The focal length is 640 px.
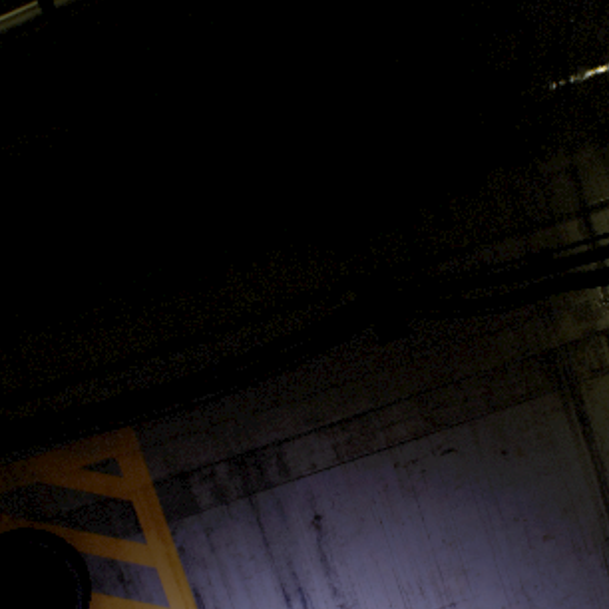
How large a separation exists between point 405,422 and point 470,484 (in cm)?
63

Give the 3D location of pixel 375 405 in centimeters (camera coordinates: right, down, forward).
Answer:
(49, 71, 429)

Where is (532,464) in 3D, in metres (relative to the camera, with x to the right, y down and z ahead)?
(1.59, 1.13, 4.30)

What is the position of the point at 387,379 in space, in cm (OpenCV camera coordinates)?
(57, 53, 430)

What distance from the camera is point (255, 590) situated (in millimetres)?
4180

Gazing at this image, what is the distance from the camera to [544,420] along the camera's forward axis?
14.2 ft

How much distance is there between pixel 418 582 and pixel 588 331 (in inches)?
82.4

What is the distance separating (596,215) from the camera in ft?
14.5

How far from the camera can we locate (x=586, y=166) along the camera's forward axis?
4444 mm

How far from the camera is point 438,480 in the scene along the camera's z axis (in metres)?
4.27

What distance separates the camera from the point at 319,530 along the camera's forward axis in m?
4.22

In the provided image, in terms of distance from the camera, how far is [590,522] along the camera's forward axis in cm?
429

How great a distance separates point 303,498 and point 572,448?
1.90 m

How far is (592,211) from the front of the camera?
4.43 meters

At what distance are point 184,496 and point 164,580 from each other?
592mm

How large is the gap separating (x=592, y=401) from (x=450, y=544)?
1.40 metres

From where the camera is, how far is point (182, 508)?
4.20 meters
